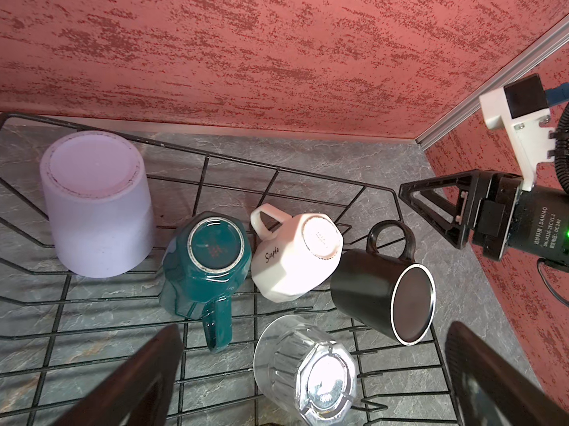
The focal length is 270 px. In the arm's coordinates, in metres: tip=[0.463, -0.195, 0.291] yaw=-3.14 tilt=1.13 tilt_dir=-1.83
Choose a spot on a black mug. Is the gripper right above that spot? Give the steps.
Black mug: at (383, 289)
Going straight down, the gripper lands at: (189, 370)
Error right in the picture ≈ 0.153 m
Error up in the picture ≈ 0.063 m
Picture right, in the arm's axes = (cos(yaw), sin(yaw)) = (cos(-3.14), sin(-3.14)) = (-1.000, -0.002)
Picture up, in the arm's axes = (-sin(yaw), cos(yaw)) = (0.002, -1.000)
Move = error right × picture right + error up × picture up = 0.153 × (-1.000, -0.002) + 0.063 × (0.002, -1.000) = (-0.153, -0.063) m
Goal = tip + move = (0.463, -0.195) + (-0.153, -0.063) = (0.310, -0.258) m
Length of the move = √((-0.153)² + (-0.063)²) = 0.165 m
Lined up (within 0.02 m)? 0.165 ≥ 0.02, so no
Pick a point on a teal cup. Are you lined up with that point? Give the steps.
Teal cup: at (208, 254)
Going straight down, the gripper lands at: (189, 370)
Error right in the picture ≈ -0.023 m (as if seen from straight overhead; perspective puts the point's pixel right of the landing spot)
Error up in the picture ≈ 0.072 m
Picture right, in the arm's axes = (cos(yaw), sin(yaw)) = (cos(-3.14), sin(-3.14)) = (-1.000, -0.002)
Picture up, in the arm's axes = (-sin(yaw), cos(yaw)) = (0.002, -1.000)
Move = error right × picture right + error up × picture up = -0.023 × (-1.000, -0.002) + 0.072 × (0.002, -1.000) = (0.023, -0.072) m
Goal = tip + move = (0.463, -0.195) + (0.023, -0.072) = (0.486, -0.267) m
Length of the move = √(0.023² + (-0.072)²) = 0.076 m
Lined up (within 0.02 m)? 0.076 ≥ 0.02, so no
